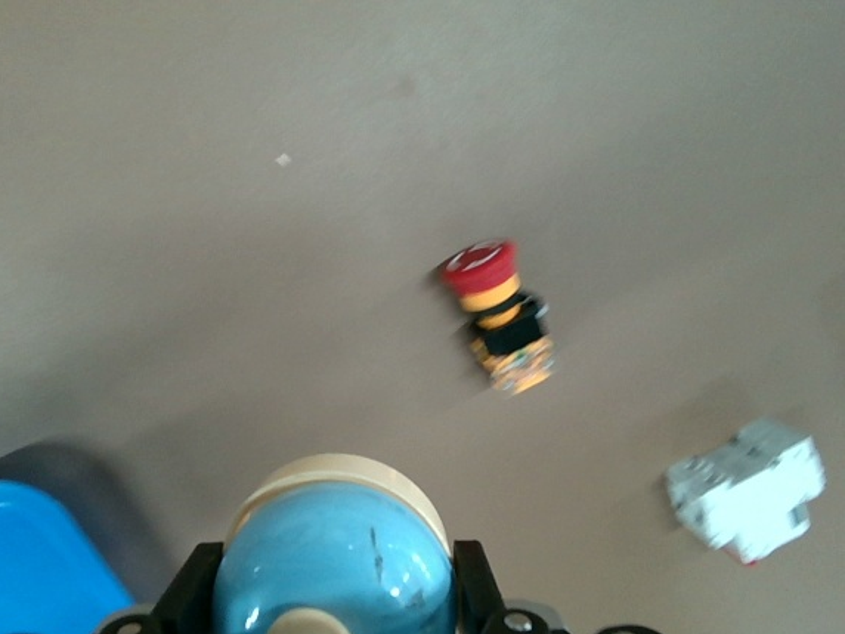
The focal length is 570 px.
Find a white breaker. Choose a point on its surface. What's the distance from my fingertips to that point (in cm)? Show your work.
Where the fingertips would meet: at (337, 565), depth ≈ 16.4 cm
White breaker: at (742, 495), depth ≈ 34.5 cm
Ahead = object depth - fingertip depth = 34.5 - 16.4 = 18.1 cm
Right of the fingertips ≈ 23.4 cm
Down from the fingertips ≈ 2.5 cm
Straight-line distance = √(ahead² + right² + down²) = √(18.1² + 23.4² + 2.5²) = 29.7 cm
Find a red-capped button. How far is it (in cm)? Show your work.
Pixel: (485, 265)
Opposite edges: (442, 277), (515, 258)
Size in pixels = √((515 - 442)² + (277 - 258)²) = 75 px
True size ≈ 3.8 cm
Depth = focal length × true size / size in pixels = 570 × 3.8 / 75 = 28.9 cm
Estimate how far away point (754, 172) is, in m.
0.323
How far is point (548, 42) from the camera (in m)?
0.286
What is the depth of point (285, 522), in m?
0.127
